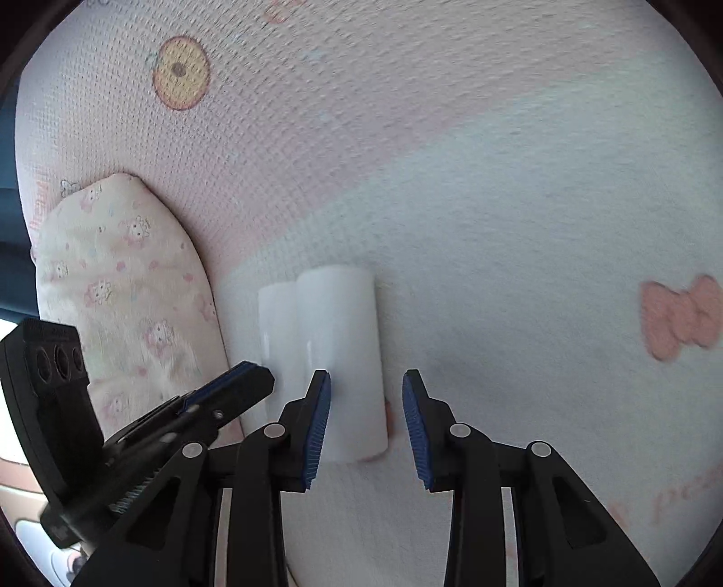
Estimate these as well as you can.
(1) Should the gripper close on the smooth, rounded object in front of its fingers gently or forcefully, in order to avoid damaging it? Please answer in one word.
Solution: Gently
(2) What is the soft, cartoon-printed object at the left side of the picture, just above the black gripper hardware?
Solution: A pillow
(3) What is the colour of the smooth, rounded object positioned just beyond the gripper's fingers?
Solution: White
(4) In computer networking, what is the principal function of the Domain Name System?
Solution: Translating domain names into IP addresses
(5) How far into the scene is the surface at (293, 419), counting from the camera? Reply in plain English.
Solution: The depth of the surface at (293, 419) is 3.3 in.
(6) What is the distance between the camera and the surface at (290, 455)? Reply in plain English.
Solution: The surface at (290, 455) is at a depth of 2.6 in.
